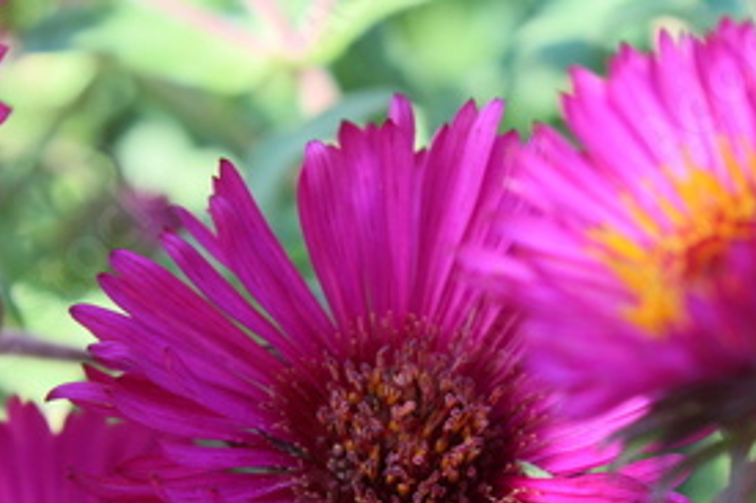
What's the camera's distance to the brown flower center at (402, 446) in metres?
0.146 metres.
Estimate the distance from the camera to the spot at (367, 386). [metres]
0.149 metres.
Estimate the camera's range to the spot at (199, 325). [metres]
0.141 metres.
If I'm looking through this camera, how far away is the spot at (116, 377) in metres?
0.136 metres.
